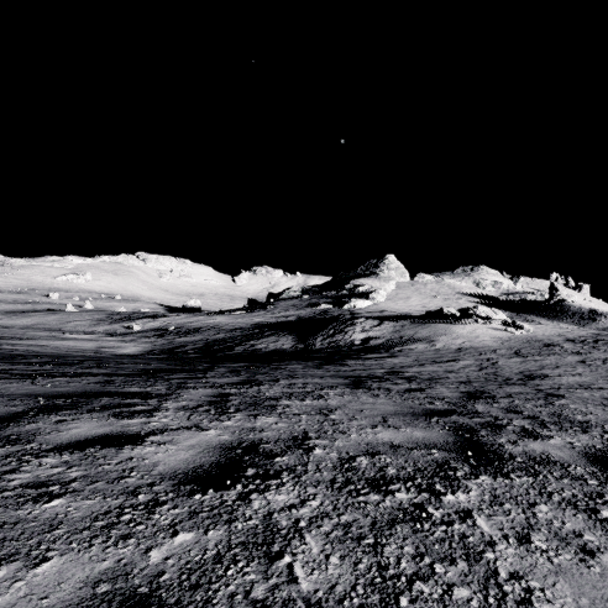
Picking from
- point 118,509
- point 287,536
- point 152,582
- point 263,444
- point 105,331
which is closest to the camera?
point 152,582

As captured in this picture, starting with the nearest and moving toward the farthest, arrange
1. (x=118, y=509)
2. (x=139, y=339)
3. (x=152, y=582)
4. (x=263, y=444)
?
(x=152, y=582)
(x=118, y=509)
(x=263, y=444)
(x=139, y=339)

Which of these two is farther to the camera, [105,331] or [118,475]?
[105,331]

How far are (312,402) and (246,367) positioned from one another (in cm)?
548

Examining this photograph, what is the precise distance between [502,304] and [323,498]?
68709 millimetres

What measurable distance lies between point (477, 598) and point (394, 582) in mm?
298

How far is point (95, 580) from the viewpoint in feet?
4.44

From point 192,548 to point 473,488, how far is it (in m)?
1.82

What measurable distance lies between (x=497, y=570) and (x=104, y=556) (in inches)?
62.8

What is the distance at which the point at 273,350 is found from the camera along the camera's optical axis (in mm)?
23895

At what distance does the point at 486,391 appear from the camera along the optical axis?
26.1 ft

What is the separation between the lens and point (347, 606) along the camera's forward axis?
132 centimetres

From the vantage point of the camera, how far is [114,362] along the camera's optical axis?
983cm

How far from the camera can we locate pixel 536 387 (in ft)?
30.4

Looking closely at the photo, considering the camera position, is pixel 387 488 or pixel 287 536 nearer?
pixel 287 536

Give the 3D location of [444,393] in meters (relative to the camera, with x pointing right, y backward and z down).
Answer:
(2.58, -7.23, 1.69)

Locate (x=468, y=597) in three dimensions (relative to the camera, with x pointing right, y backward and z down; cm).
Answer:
(61, -142, 109)

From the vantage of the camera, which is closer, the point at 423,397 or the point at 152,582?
the point at 152,582

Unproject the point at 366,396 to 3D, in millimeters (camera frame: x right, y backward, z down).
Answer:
(983, -6171, 1481)

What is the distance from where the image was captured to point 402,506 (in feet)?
7.09

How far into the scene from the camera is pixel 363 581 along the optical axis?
4.80 ft

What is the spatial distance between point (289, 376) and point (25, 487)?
652cm

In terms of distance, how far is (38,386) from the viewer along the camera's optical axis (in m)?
4.98
